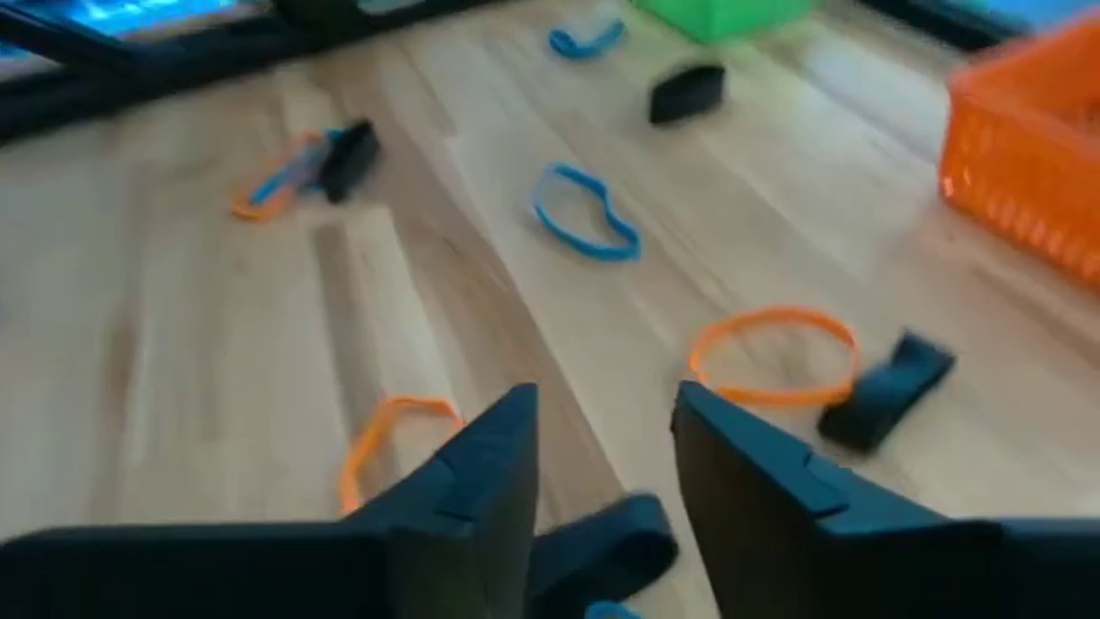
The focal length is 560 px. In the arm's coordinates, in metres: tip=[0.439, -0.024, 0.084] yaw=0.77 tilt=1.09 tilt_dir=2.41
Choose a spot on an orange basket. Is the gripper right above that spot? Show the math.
Orange basket: pixel (1021, 148)
Going straight down, the gripper lands at: (628, 543)
Offset right in the image: about 0.167 m
Offset up in the image: about 0.136 m
Image right, in the arm's axes = (cos(yaw), sin(yaw)) = (cos(0.77), sin(0.77)) = (0.718, 0.696)
Image up, in the arm's axes = (-sin(yaw), cos(yaw)) = (-0.696, 0.718)
Move = offset right * image right + offset up * image up = 0.167 * (0.718, 0.696) + 0.136 * (-0.696, 0.718) = (0.025, 0.214) m
Goal = tip + move = (0.439, -0.024) + (0.025, 0.214) = (0.464, 0.190) m
Distance to move = sqrt(0.025^2 + 0.214^2) = 0.215 m
Lined up (within 0.02 m)? 0.215 >= 0.02, so no
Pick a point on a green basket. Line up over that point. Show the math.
Green basket: pixel (719, 24)
Going straight down, the gripper lands at: (628, 543)
Offset right in the image: about 0.085 m
Offset up in the image: about 0.332 m
Image right, in the arm's axes = (cos(yaw), sin(yaw)) = (cos(0.77), sin(0.77)) = (0.718, 0.696)
Image up, in the arm's axes = (-sin(yaw), cos(yaw)) = (-0.696, 0.718)
Move = offset right * image right + offset up * image up = 0.085 * (0.718, 0.696) + 0.332 * (-0.696, 0.718) = (-0.170, 0.298) m
Goal = tip + move = (0.439, -0.024) + (-0.170, 0.298) = (0.269, 0.274) m
Distance to move = sqrt((-0.170)^2 + 0.298^2) = 0.343 m
Lined up already (within 0.02 m)? 0.343 >= 0.02, so no
